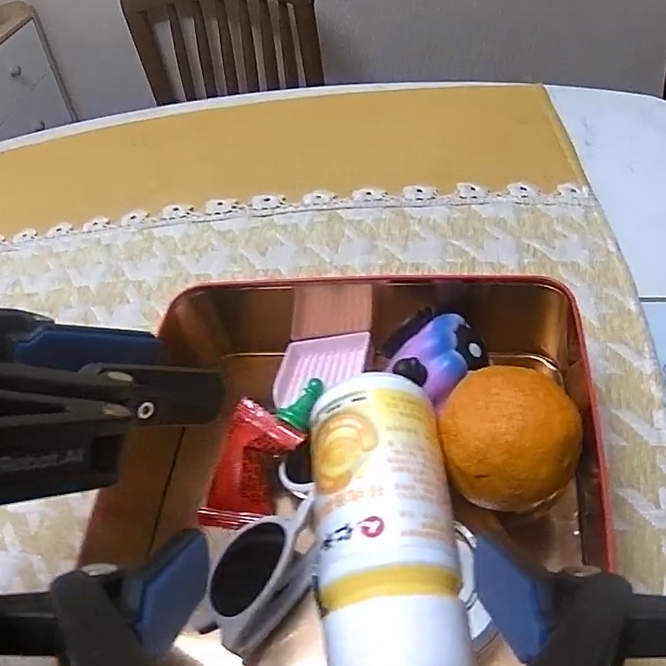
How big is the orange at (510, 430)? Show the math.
Actual size: about 5.1 cm
Edge pixels: (510, 366), (510, 511)
Size in the image = 511 - 366 = 145 px
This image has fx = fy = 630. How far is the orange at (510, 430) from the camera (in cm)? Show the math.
Distance from the camera = focal length * actual size / size in the image = 630 * 5.1 / 145 = 22.2 cm
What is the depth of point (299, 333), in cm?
31.2
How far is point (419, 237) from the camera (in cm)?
38.6
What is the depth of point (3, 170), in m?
0.558
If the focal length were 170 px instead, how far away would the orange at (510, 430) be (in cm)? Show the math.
Distance from the camera = focal length * actual size / size in the image = 170 * 5.1 / 145 = 6.0 cm
